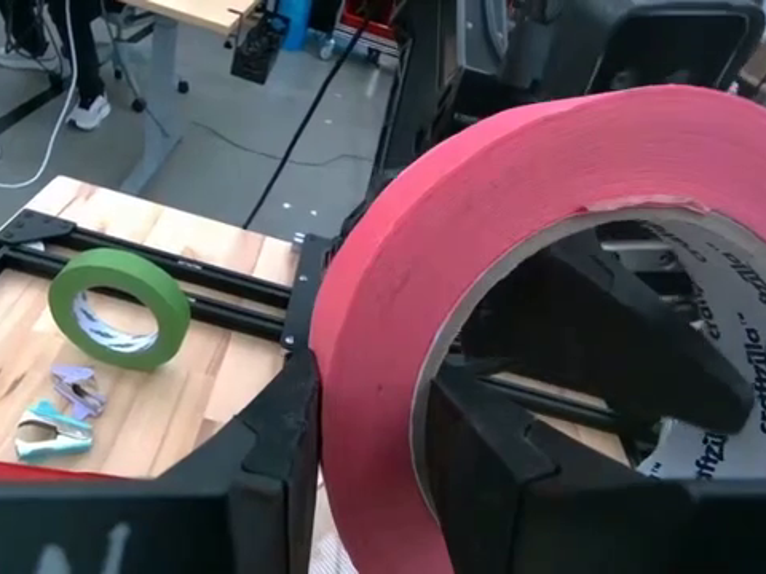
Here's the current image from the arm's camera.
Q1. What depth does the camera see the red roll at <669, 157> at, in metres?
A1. Depth: 0.080 metres.

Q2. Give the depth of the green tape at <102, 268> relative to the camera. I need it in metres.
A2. I'd say 0.422 metres.

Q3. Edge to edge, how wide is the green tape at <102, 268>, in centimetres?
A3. Best guess: 11.9 centimetres.

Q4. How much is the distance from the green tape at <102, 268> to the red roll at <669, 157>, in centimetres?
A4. Best guess: 41.6 centimetres.

